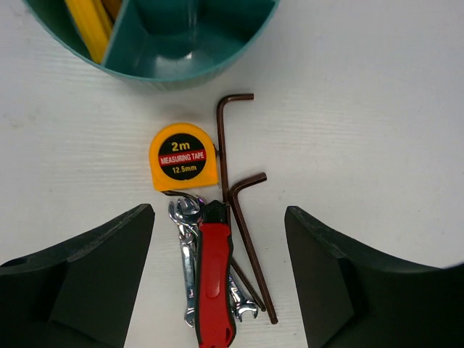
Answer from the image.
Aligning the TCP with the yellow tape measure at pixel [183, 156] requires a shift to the left.
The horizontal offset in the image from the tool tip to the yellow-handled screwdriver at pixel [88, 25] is 3 inches left.
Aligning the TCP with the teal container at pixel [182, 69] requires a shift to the left.
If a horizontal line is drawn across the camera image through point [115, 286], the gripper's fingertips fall above it.
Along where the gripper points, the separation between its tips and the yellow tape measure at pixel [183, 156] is 3 inches.
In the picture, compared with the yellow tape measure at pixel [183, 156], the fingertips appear lower.
